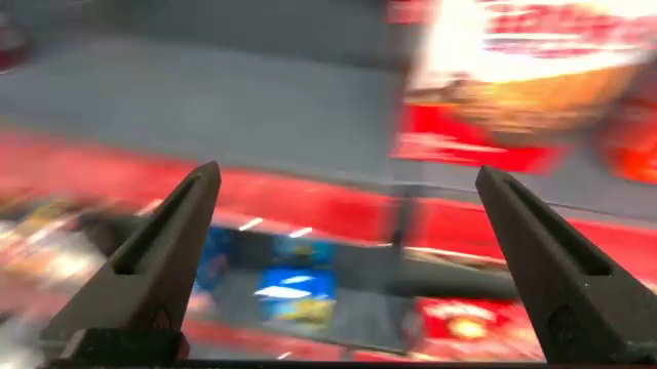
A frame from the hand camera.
I need to know if the spot at pixel column 217, row 285 is closer than 1400 mm to the camera. Reply YES or NO. -> YES
How much distance separates the camera from the spot at pixel column 248, row 331 in millimeters? Leave out the unit. -> 557
How far does the camera sit from the spot at pixel column 238, row 197 in millimeters? Leave out the unit. -> 241
what depth is the spot at pixel column 578, row 59 at
Measure in millimeters. Leave out the unit. -> 172
